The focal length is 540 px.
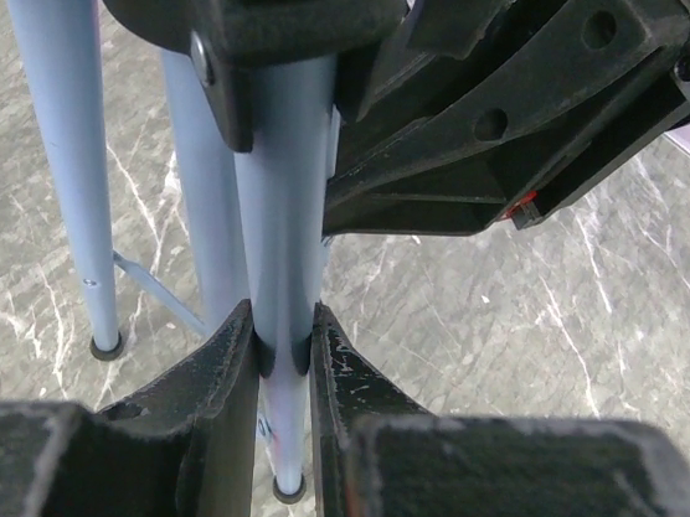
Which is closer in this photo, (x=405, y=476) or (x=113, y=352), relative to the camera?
(x=405, y=476)

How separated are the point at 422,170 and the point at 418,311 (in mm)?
236

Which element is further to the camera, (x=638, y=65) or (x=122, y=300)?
(x=122, y=300)

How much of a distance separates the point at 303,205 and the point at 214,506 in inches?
1.81

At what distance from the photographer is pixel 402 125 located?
165 mm

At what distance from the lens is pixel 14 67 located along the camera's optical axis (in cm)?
40.5

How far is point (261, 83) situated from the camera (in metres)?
0.069

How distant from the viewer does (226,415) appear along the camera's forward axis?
0.077 metres

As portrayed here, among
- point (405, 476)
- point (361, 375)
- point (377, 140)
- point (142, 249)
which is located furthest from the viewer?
point (142, 249)

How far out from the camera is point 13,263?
0.343m

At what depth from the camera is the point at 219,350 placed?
10.3cm

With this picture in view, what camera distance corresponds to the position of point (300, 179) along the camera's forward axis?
0.083 metres

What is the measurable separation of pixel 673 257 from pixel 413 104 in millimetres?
380

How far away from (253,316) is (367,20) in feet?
0.259

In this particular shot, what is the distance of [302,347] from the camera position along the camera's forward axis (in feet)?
0.407

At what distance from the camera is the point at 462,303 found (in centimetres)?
39.5

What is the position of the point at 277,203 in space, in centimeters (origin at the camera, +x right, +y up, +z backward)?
(-1.1, 0.9, -8.5)

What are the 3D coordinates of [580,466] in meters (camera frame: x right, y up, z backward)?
(0.014, -0.013, -0.034)

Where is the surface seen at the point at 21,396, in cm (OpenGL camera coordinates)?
(-19.6, -8.4, -31.2)

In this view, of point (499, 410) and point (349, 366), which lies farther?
point (499, 410)

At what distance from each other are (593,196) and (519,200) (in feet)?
1.026

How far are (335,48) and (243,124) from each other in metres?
0.018

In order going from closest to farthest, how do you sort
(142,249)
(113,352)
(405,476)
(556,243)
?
(405,476) < (113,352) < (142,249) < (556,243)
